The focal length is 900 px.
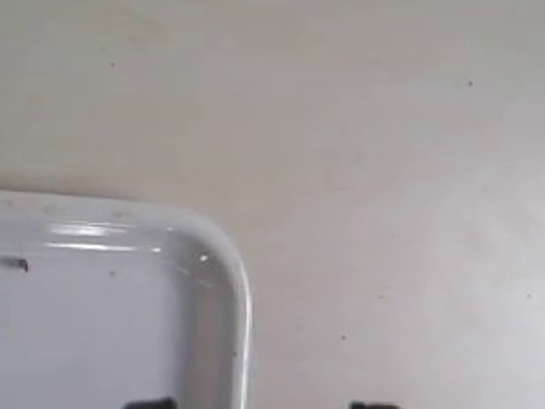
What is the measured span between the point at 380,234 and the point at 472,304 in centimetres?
5.1

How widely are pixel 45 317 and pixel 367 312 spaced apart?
11.5cm

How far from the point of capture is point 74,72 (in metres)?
0.258

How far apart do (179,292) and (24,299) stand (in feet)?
0.154

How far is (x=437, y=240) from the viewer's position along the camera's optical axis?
33.1cm

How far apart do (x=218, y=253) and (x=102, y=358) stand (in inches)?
1.80

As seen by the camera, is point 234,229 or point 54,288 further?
point 234,229

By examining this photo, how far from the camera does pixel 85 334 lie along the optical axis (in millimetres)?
257

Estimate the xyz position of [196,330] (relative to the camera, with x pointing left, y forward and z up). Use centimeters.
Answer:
(2.3, 27.5, -3.8)

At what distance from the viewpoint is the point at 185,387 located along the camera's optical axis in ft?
0.898

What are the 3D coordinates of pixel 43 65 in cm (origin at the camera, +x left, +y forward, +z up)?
(6.4, 25.3, 3.9)

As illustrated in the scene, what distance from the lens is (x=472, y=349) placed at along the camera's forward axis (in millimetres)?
340

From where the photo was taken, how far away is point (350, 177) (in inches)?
12.22

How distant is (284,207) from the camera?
29.6 centimetres

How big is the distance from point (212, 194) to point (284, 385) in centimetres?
6.8

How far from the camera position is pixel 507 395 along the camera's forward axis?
13.76 inches

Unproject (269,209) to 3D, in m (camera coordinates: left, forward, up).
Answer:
(0.001, 0.293, -0.002)

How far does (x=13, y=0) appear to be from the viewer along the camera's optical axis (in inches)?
9.82

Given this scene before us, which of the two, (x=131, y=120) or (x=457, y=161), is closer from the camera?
(x=131, y=120)

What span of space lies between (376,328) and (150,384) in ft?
0.288

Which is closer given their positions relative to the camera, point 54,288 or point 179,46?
point 54,288

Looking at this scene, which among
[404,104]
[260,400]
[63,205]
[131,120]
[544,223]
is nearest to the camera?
[63,205]

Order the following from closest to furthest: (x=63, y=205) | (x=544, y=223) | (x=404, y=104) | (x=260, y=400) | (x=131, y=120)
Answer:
(x=63, y=205)
(x=131, y=120)
(x=260, y=400)
(x=404, y=104)
(x=544, y=223)
